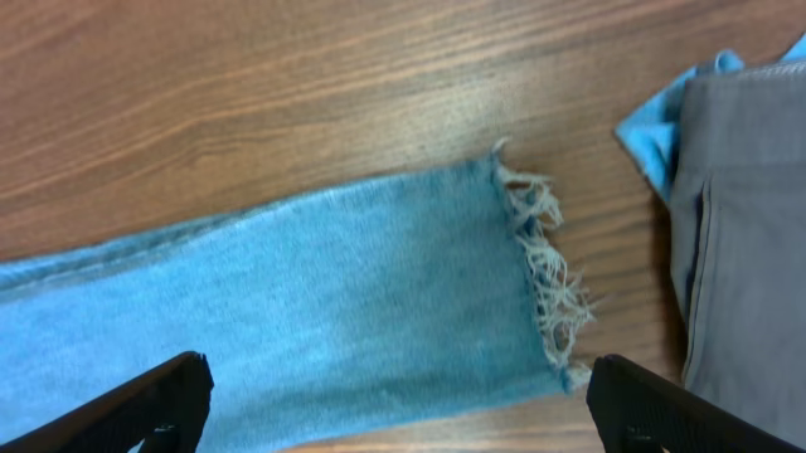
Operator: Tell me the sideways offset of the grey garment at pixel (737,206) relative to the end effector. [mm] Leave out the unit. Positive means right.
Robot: 137
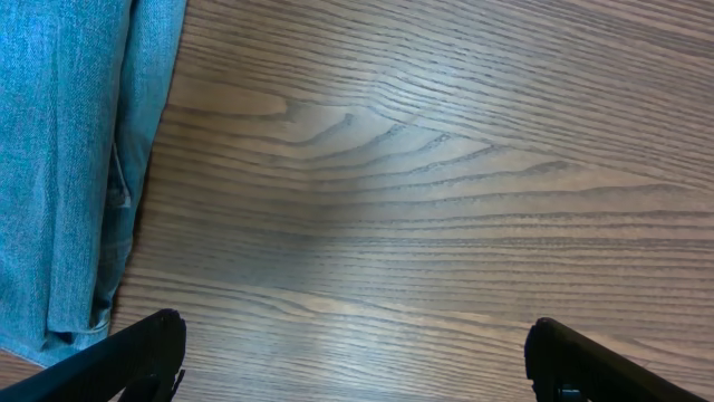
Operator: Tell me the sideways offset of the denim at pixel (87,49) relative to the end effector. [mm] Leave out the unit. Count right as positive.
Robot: -113
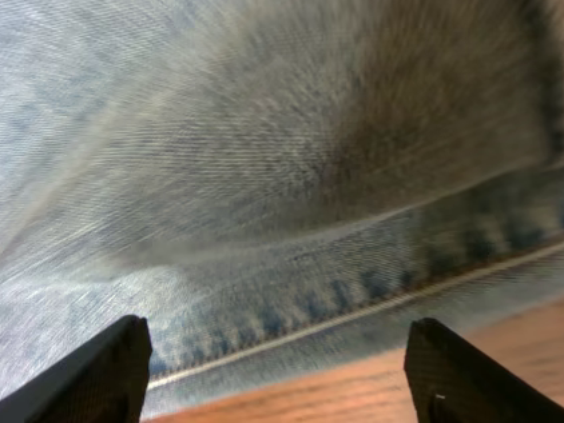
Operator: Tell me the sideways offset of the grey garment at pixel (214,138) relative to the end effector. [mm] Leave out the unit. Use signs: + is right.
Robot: -16
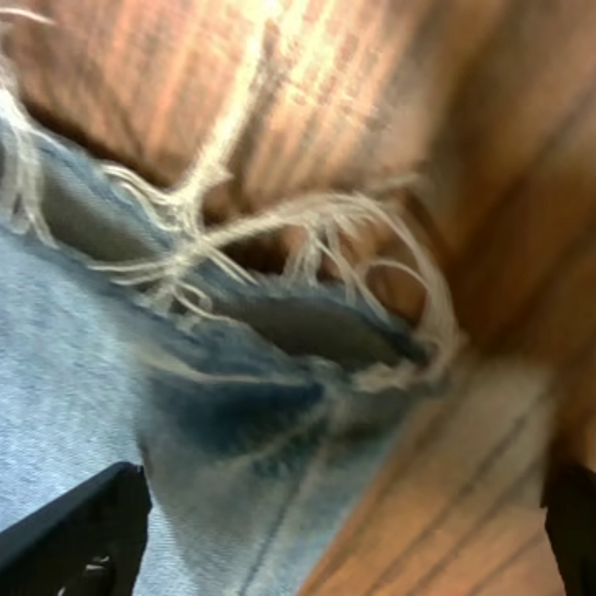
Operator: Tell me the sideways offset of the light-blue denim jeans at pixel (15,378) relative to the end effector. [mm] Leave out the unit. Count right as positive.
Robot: -62
